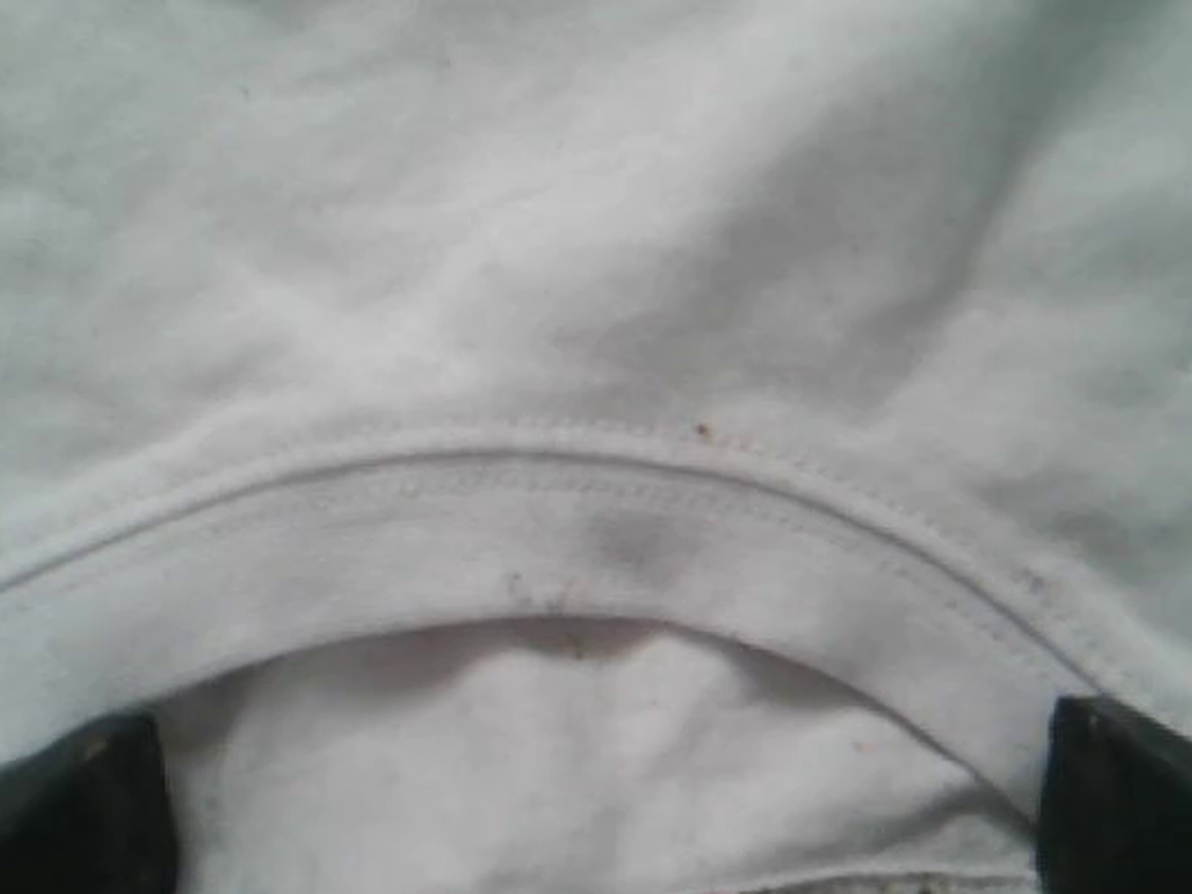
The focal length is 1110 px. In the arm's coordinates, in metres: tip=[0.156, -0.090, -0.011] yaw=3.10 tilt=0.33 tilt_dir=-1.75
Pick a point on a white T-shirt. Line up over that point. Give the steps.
White T-shirt: pixel (838, 360)
Where the gripper would land: (606, 789)
Error right in the picture ≈ 0.026 m
Error up in the picture ≈ 0.046 m
Picture right, in the arm's axes = (cos(yaw), sin(yaw)) = (cos(3.10), sin(3.10)) = (-0.999, 0.042)
Picture up, in the arm's axes = (-sin(yaw), cos(yaw)) = (-0.042, -0.999)
Move = error right × picture right + error up × picture up = 0.026 × (-0.999, 0.042) + 0.046 × (-0.042, -0.999) = (-0.028, -0.045) m
New position = tip + move = (0.156, -0.090) + (-0.028, -0.045) = (0.128, -0.135) m
Distance to move = √((-0.028)² + (-0.045)²) = 0.053 m
Lined up to begin with (within 0.02 m)? 0.053 ≥ 0.02, so no
